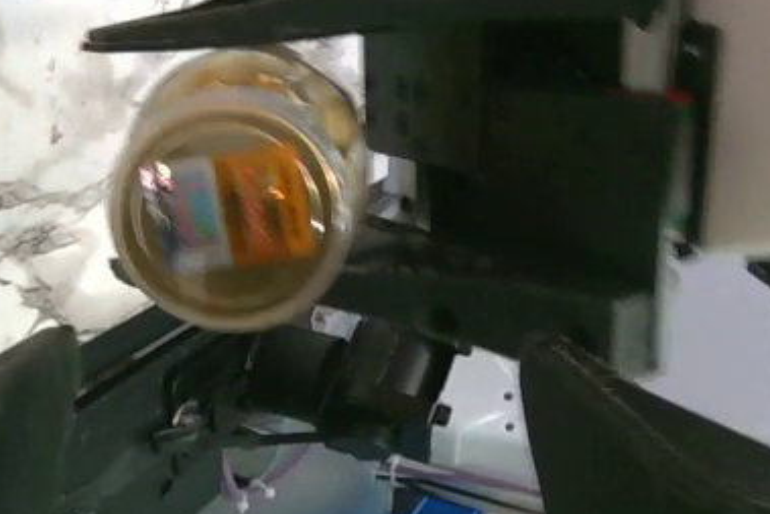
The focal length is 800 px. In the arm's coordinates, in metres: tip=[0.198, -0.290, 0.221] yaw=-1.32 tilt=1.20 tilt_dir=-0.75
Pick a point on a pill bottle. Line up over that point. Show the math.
Pill bottle: pixel (236, 196)
Going straight down, the gripper lands: left of the image
Gap right in the image ≈ -0.013 m, ignoring height (the point only appears right of the landing spot because of the viewpoint)
Gap up in the image ≈ 0.031 m
Image right, in the arm's axes = (cos(yaw), sin(yaw)) = (cos(-1.32), sin(-1.32)) = (0.248, -0.969)
Image up, in the arm's axes = (-sin(yaw), cos(yaw)) = (0.969, 0.248)
Move = gap right × image right + gap up × image up = -0.013 × (0.248, -0.969) + 0.031 × (0.969, 0.248) = (0.027, 0.020) m
New position = tip + move = (0.198, -0.290) + (0.027, 0.020) = (0.225, -0.270) m
Distance to move = √(0.027² + 0.020²) = 0.034 m
Lined up to begin with (within 0.02 m)? 0.034 ≥ 0.02, so no
